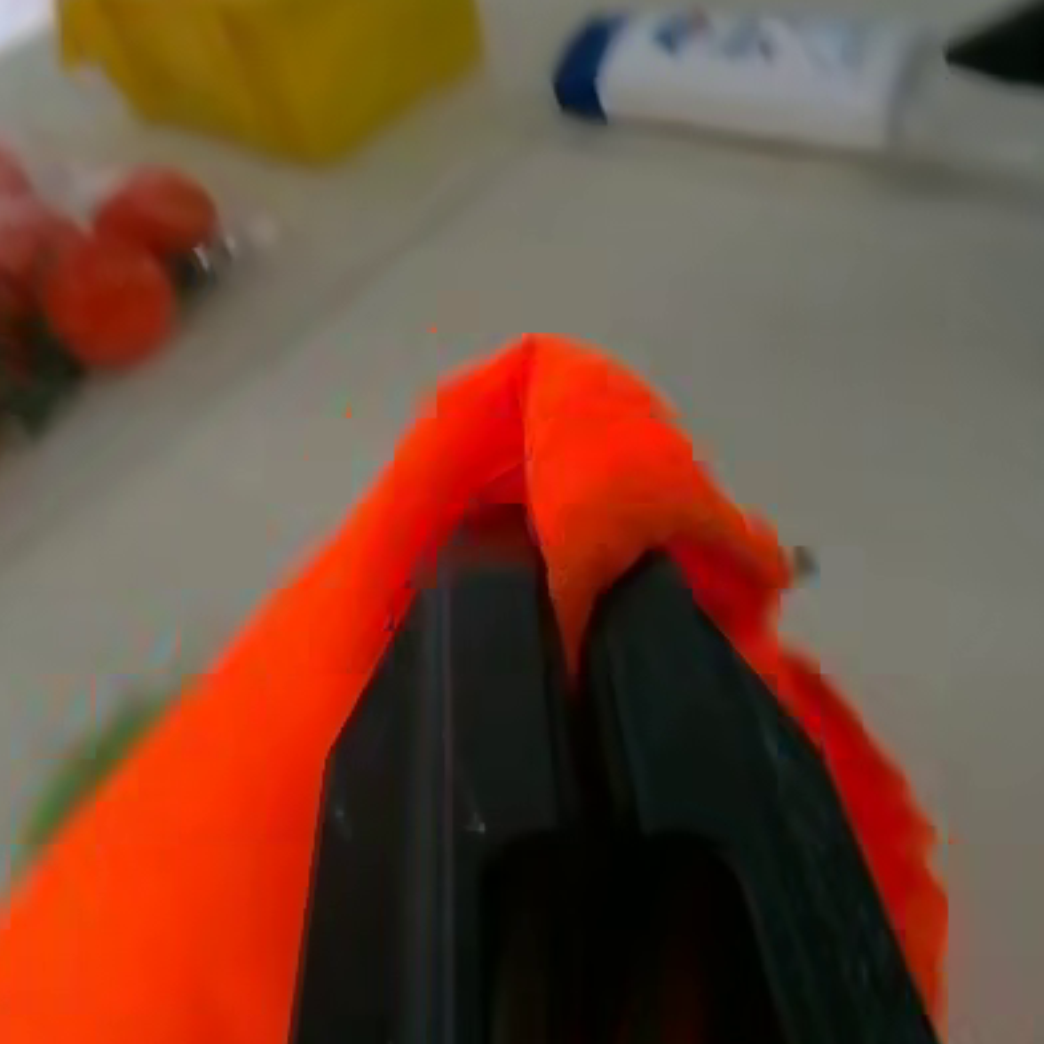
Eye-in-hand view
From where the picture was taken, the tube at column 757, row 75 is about 33 centimeters away.
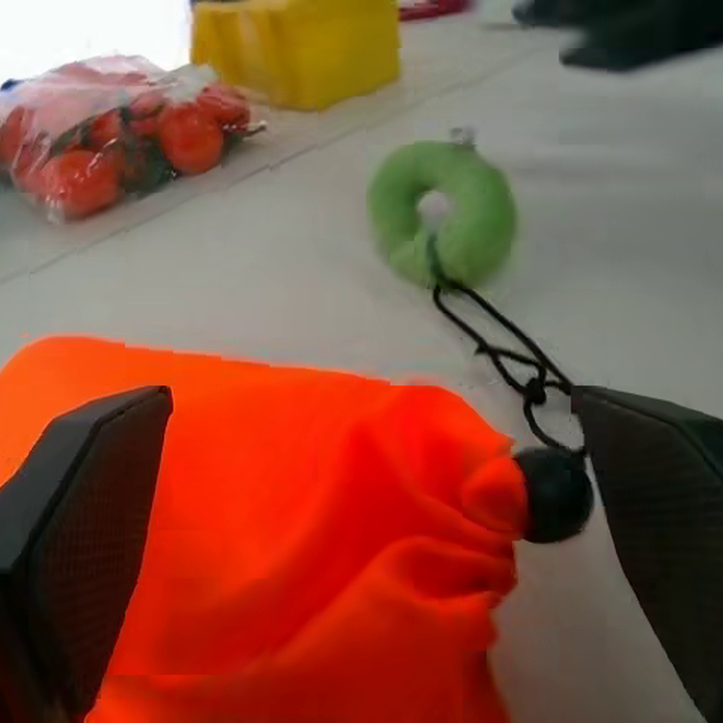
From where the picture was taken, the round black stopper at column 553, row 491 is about 9 centimeters away.
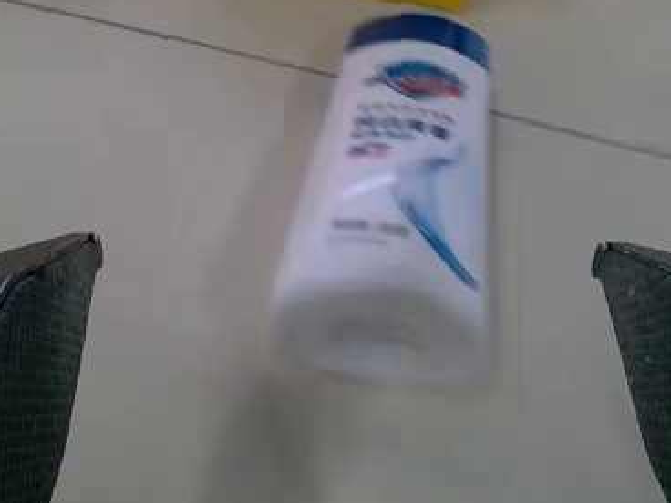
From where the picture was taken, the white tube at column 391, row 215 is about 16 centimeters away.
